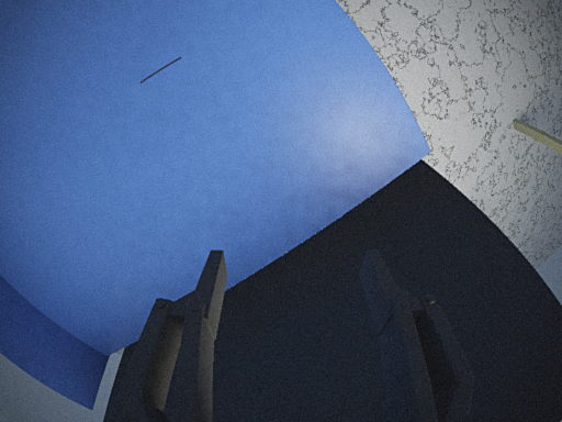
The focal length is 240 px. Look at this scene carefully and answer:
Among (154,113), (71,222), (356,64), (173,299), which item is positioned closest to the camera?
(356,64)

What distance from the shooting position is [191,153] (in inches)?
15.56

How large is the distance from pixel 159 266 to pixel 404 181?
63.3cm

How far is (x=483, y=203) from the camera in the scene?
5.174 ft

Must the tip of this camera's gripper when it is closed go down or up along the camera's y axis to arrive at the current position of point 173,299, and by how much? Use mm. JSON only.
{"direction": "down", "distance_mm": 225}

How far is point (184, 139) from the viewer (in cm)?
38.0

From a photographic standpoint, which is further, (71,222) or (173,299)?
(173,299)

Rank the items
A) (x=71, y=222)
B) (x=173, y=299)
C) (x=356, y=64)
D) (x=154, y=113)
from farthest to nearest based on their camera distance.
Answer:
1. (x=173, y=299)
2. (x=71, y=222)
3. (x=154, y=113)
4. (x=356, y=64)

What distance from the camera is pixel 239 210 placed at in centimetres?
46.2

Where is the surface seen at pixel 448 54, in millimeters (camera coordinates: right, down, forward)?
(990, -925, 989)

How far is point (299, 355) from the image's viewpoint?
1.365 ft

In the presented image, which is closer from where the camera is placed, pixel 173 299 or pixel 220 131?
pixel 220 131

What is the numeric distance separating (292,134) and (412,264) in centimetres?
30.7

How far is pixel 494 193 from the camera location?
1.52 m

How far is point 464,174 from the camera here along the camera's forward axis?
142.7cm

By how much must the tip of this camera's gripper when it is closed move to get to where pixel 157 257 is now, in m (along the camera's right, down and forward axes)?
(-0.305, 0.085, 0.405)

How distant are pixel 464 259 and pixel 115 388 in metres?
1.56

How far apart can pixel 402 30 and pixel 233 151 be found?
1.27m

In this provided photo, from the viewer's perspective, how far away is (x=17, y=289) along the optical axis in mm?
688

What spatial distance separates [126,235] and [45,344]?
109.3cm

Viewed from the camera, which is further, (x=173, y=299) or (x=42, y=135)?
(x=173, y=299)

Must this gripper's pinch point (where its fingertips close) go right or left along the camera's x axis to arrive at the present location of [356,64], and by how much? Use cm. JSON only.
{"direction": "right", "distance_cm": 11.0}

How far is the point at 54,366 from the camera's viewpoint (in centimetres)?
66.9

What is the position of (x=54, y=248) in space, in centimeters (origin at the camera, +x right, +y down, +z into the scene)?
(-70.4, 11.8, 51.8)

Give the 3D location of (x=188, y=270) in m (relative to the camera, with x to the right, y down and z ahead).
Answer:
(-0.226, 0.146, 0.553)

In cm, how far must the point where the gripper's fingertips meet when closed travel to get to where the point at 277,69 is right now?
31.6

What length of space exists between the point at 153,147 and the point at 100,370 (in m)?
1.36
